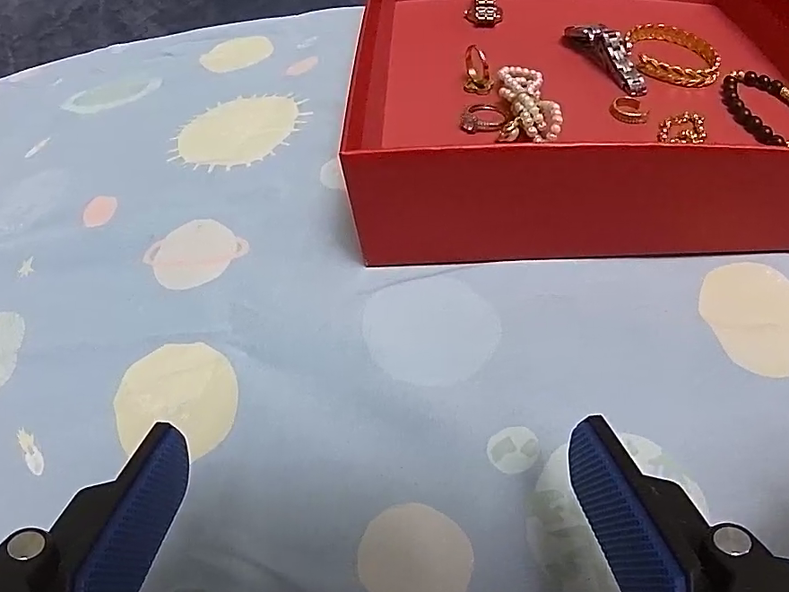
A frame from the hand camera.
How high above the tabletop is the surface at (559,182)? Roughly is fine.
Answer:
~35 mm
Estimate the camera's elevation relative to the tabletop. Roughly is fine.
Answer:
~143 mm
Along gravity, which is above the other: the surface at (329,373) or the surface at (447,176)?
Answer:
The surface at (447,176)
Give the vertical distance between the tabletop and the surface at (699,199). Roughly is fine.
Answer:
~28 mm
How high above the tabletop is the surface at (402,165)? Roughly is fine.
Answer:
~43 mm
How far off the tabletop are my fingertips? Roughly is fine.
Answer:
~21 mm
